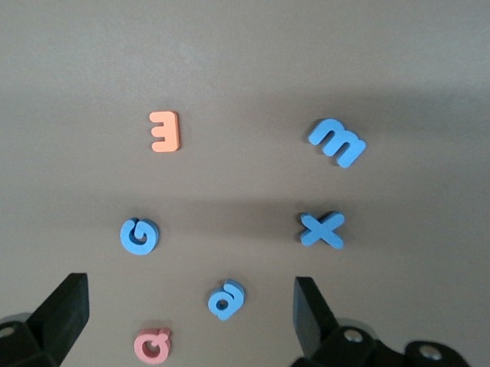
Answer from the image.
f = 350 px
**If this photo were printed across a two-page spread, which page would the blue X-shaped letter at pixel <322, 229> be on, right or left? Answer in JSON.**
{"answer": "right"}

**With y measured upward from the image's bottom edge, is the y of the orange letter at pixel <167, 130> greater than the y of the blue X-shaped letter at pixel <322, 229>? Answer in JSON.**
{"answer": "yes"}

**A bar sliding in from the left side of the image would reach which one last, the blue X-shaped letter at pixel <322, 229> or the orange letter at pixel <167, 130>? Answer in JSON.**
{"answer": "the blue X-shaped letter"}

